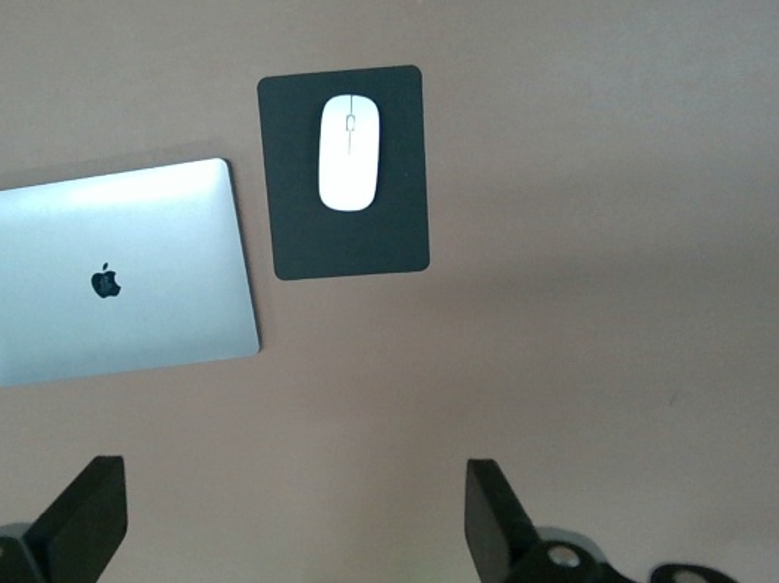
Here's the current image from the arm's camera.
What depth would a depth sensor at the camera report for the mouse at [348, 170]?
58 centimetres

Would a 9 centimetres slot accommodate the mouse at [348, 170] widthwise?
yep

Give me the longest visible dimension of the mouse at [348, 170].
11 centimetres

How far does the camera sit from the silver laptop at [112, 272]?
61 centimetres

